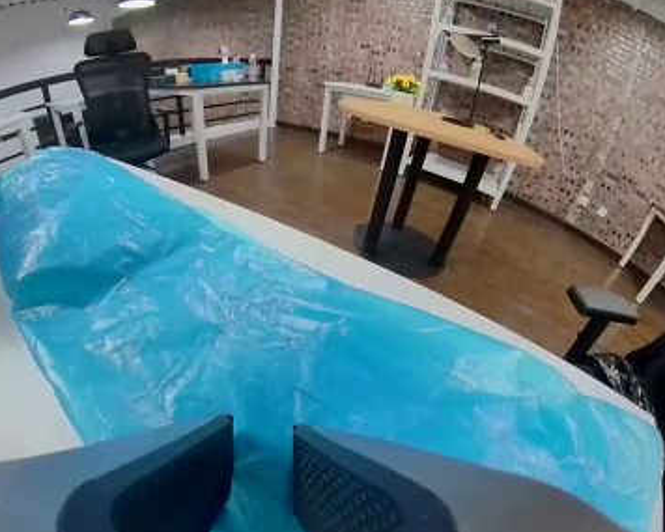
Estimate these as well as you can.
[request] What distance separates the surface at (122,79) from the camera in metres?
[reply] 1.33 metres
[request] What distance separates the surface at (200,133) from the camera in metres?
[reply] 1.87 metres
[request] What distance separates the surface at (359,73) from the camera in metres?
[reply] 3.15 metres
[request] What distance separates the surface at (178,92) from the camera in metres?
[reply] 1.70 metres
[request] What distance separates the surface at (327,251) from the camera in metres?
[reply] 0.22 metres
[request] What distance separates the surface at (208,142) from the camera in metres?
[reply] 3.02 metres
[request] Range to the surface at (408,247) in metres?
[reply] 1.76 metres
